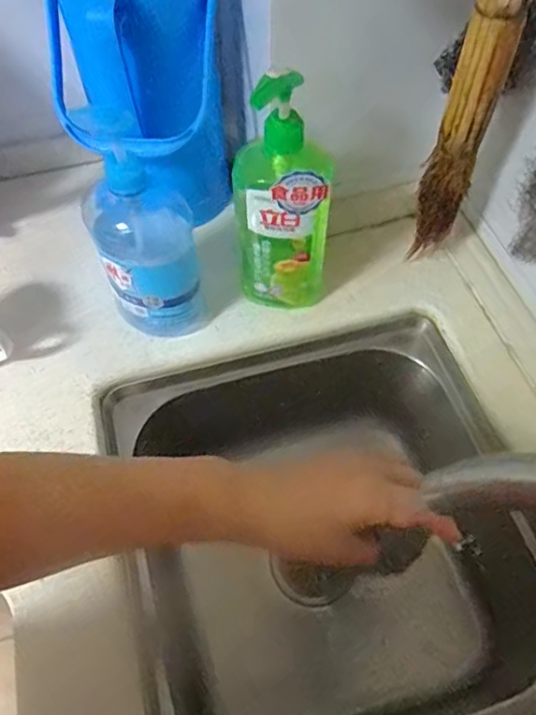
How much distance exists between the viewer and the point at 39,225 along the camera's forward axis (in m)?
0.74

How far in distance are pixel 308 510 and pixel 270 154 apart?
332mm

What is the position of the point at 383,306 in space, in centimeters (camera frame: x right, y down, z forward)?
(13.8, -6.1, 66.9)

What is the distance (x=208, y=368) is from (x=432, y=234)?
0.951 feet

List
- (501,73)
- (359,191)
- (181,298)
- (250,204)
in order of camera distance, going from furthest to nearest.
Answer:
(359,191)
(181,298)
(250,204)
(501,73)

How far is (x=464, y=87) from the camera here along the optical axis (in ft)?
1.54

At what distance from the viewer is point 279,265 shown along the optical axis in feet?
1.94

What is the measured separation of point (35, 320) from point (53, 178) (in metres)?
0.26

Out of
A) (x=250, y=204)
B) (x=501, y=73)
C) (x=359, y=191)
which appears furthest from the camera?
(x=359, y=191)

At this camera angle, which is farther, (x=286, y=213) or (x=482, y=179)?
(x=482, y=179)

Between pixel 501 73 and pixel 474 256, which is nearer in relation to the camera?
pixel 501 73

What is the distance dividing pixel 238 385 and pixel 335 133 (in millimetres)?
320

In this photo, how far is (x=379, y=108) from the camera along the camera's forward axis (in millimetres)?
656

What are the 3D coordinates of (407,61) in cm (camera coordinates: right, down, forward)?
(15.3, -32.6, 62.2)

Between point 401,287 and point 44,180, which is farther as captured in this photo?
point 44,180

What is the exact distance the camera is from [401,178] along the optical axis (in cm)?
71.6

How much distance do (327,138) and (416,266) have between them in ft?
0.61

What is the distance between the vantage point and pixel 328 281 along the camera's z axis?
2.244ft

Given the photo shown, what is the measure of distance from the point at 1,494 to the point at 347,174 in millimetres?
564

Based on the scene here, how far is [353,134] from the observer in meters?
0.67

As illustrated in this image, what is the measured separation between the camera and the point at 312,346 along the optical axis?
66.1 centimetres

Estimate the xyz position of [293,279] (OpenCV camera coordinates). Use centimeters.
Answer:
(2.7, -8.5, 60.8)

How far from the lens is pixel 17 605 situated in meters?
0.49
